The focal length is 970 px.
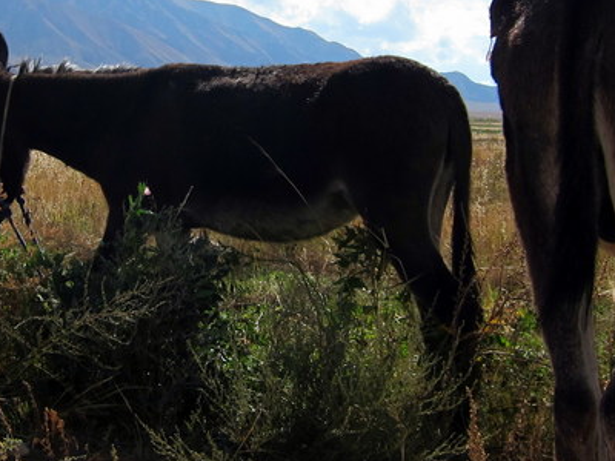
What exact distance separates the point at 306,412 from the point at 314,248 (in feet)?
16.6

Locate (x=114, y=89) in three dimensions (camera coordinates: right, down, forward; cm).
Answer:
(-145, -106, 717)

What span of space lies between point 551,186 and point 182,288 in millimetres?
2491

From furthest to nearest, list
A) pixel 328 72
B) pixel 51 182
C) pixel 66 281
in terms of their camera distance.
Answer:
pixel 51 182 > pixel 328 72 > pixel 66 281

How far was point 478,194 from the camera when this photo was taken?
15.4 metres

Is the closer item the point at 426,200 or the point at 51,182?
the point at 426,200

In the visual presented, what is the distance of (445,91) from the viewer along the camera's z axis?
19.0 feet

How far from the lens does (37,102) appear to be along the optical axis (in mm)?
7288

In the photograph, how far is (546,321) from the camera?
284cm

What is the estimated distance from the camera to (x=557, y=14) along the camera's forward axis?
116 inches

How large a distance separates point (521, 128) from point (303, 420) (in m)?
1.81

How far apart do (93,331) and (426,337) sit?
1690mm

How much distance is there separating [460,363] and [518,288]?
0.90 metres

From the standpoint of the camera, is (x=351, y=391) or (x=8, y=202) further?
(x=8, y=202)

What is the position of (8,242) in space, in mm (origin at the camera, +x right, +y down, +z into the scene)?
(-2079, 78, 6526)

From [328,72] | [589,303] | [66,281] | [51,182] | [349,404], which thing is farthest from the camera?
[51,182]

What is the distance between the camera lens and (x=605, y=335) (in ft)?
17.4

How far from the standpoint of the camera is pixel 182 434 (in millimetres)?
4657

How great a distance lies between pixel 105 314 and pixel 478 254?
5.31 metres

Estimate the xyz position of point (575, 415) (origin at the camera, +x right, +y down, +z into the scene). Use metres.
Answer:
(0.72, 0.51, 2.76)

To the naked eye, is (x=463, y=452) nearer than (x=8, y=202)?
Yes

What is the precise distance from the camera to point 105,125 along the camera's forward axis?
23.1ft

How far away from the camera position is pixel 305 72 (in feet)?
21.0
